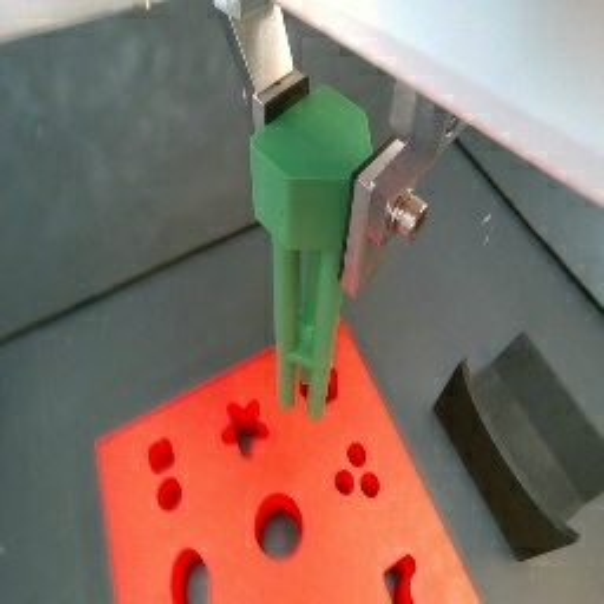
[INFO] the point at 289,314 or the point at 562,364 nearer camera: the point at 289,314
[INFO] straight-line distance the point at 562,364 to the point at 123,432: 443 millimeters
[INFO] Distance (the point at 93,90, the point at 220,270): 196 millimeters
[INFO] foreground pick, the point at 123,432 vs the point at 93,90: the point at 123,432
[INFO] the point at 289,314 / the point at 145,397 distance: 257 millimeters
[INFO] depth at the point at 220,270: 445 millimeters
